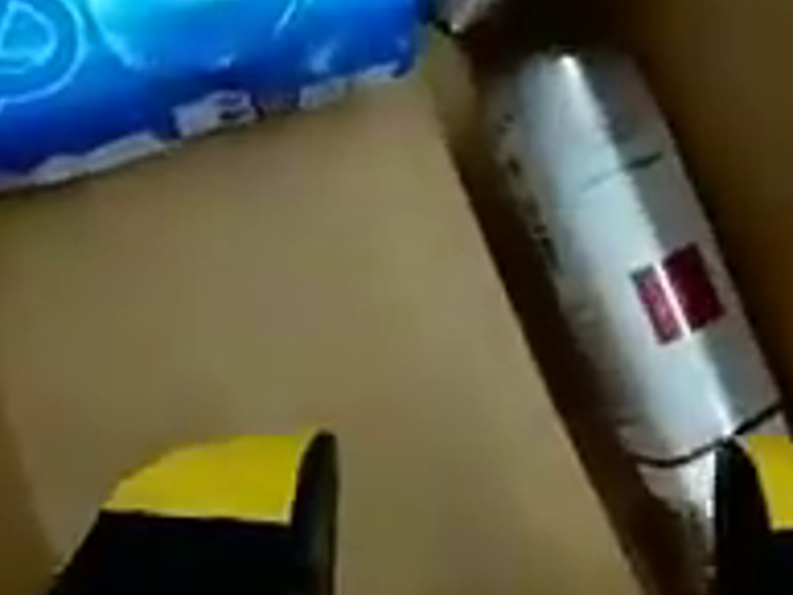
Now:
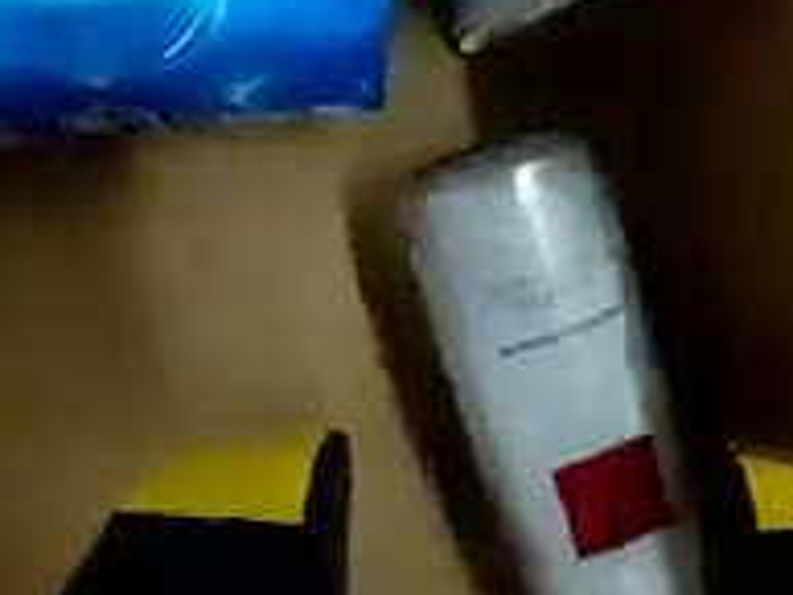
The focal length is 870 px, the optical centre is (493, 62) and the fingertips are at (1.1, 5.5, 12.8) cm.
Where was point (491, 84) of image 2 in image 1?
[478, 54]
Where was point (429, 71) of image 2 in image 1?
[434, 39]
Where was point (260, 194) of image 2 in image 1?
[325, 158]
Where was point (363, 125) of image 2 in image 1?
[393, 90]
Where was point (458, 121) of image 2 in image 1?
[464, 74]
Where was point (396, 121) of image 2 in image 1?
[419, 82]
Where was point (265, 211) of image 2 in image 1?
[331, 169]
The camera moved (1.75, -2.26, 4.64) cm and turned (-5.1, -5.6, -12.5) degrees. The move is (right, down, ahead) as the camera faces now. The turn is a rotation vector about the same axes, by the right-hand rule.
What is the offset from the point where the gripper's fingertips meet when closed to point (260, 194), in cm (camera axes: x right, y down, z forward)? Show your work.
Same point in image 1: (325, 158)
Lens distortion: small
Corrected for the turn = (325, 158) rotated by (5.1, 5.6, 12.5) degrees = (404, 51)
Parallax in x = 404 − 260 = 144 px
Pixels from centre = 404 − 493 = -89 px
Depth = (focal length × move right − pixels from centre × move ahead) / parallax = (870 × 1.75 − (-89) × 4.64) / 144 = (1522.5 − (-412.96)) / 144 = 1935.46 / 144 = 13.4 cm
Right of the camera = (x − centre x) × depth / focal length = (260 − 493) × 13.4 / 870 = -3.6 cm
Down from the camera = (y − centre y) × depth / focal length = (194 − 62) × 13.4 / 870 = 2.0 cm
From the fingertips = (right, down, depth) − fingertips = (-3.6, 2.0, 13.4) − (1.1, 5.5, 12.8) = (-4.7, -3.5, 0.6) cm
Between the fingers? no
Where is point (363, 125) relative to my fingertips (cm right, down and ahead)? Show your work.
Same point in image 1: (393, 90)
Lens distortion: small
Corrected for the turn = (393, 90) rotated by (5.1, 5.6, 12.5) degrees = (482, 0)
Parallax in y = 0 − 125 = -125 px
Pixels from centre = 0 − 62 = -62 px
Depth = (focal length × move down − pixels from centre × move ahead) / parallax = (870 × (-2.26) − (-62) × 4.64) / (-125) = (-1966.2 − (-287.68)) / (-125) = -1678.52 / (-125) = 13.4 cm
Right of the camera = (x − centre x) × depth / focal length = (363 − 493) × 13.4 / 870 = -2.0 cm
Down from the camera = (y − centre y) × depth / focal length = (125 − 62) × 13.4 / 870 = 1.0 cm
From the fingertips = (right, down, depth) − fingertips = (-2.0, 1.0, 13.4) − (1.1, 5.5, 12.8) = (-3.1, -4.5, 0.6) cm
Between the fingers? no
